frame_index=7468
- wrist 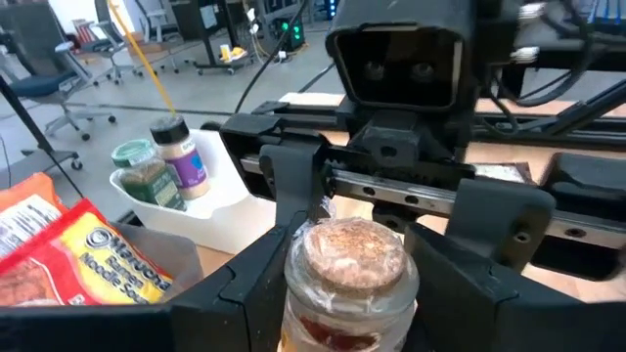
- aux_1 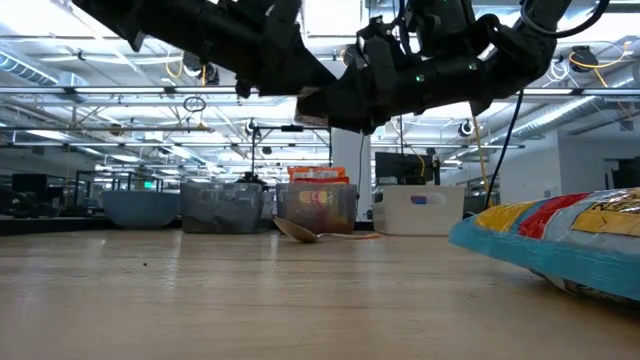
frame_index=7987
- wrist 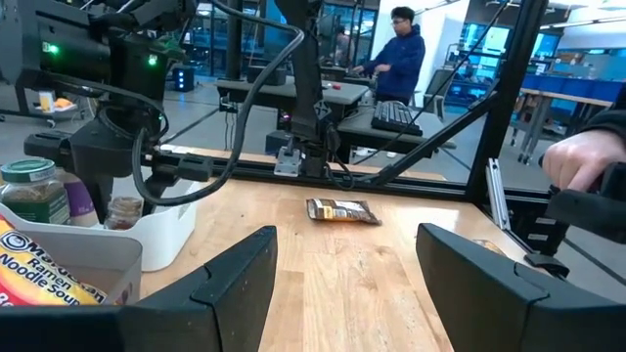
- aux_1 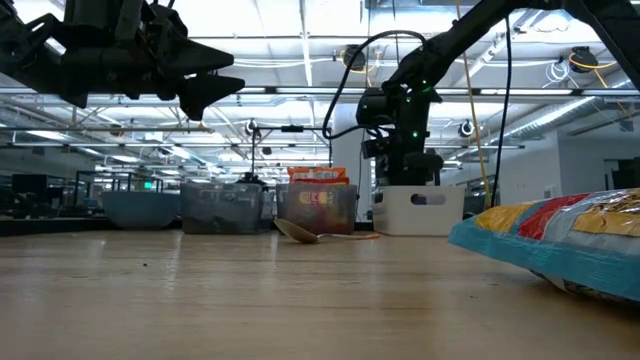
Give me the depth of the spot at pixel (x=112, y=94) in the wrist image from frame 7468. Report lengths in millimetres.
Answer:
3512
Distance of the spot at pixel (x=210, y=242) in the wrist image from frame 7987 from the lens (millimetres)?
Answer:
441
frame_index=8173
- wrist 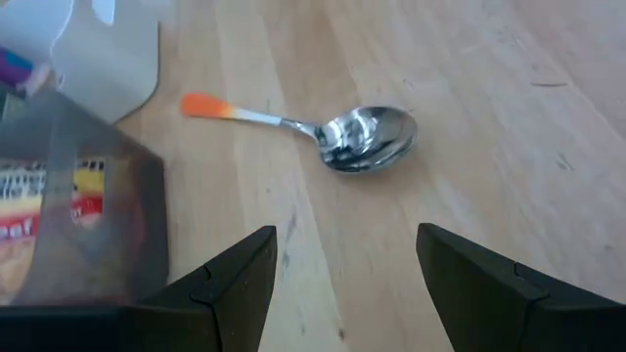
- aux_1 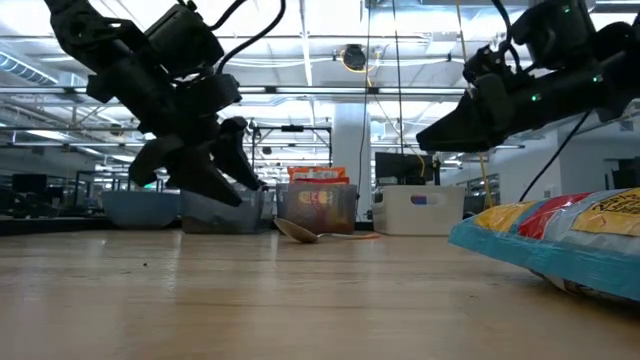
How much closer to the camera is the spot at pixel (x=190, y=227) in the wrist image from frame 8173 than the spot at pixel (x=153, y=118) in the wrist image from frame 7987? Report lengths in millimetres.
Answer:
119
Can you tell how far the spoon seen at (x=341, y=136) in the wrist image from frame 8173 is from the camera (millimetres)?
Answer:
166
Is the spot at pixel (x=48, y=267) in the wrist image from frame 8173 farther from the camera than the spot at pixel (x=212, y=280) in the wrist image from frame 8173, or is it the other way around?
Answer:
spot at pixel (x=48, y=267) in the wrist image from frame 8173
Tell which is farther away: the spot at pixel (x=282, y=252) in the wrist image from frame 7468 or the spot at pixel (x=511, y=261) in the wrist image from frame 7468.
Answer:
spot at pixel (x=511, y=261) in the wrist image from frame 7468
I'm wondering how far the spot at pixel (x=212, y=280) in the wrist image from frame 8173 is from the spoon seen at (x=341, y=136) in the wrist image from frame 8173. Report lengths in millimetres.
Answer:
114
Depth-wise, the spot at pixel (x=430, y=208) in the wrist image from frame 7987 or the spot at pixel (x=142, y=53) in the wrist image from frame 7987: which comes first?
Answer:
spot at pixel (x=142, y=53) in the wrist image from frame 7987
